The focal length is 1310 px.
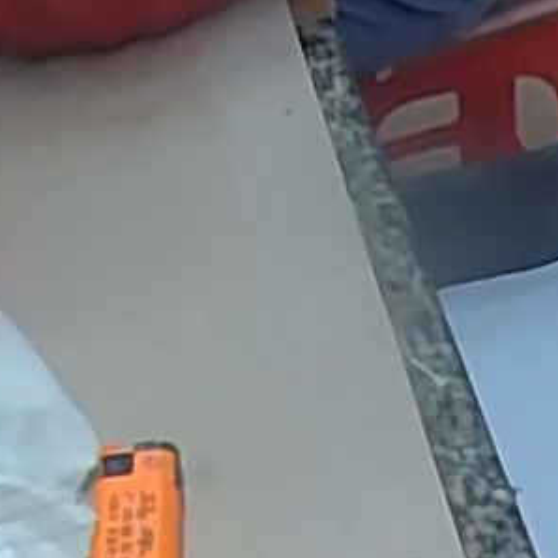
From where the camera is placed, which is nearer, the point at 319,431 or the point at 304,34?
the point at 319,431

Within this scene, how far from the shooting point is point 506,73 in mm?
1174

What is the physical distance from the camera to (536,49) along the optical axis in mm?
1163

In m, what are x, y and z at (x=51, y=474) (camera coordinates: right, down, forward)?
(-0.066, 0.057, 0.381)

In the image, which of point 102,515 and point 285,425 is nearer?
point 102,515

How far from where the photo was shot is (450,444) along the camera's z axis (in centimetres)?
38.5

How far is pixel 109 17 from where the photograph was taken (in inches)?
21.09

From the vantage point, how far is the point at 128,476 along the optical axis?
36.9 centimetres

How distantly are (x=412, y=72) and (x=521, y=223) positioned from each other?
389 millimetres

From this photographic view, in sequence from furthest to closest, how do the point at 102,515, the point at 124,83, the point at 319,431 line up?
the point at 124,83 → the point at 319,431 → the point at 102,515

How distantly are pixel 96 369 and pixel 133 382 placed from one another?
0.015 metres

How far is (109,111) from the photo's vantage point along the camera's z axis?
1.777 feet

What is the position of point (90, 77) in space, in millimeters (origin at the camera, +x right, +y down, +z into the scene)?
(-80, -85, 558)

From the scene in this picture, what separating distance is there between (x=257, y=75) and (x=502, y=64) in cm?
66.9

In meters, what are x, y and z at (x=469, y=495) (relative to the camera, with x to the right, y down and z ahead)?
(0.054, 0.061, 0.370)

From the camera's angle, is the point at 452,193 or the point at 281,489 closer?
the point at 281,489

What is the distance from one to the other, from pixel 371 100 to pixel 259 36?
0.595 m

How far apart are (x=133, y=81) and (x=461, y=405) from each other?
0.228 metres

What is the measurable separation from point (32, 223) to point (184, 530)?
6.85 inches

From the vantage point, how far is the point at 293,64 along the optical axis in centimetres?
53.5

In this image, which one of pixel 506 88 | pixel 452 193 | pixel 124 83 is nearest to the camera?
pixel 124 83

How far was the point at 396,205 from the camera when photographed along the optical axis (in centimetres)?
47.3

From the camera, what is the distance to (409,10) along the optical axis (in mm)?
999
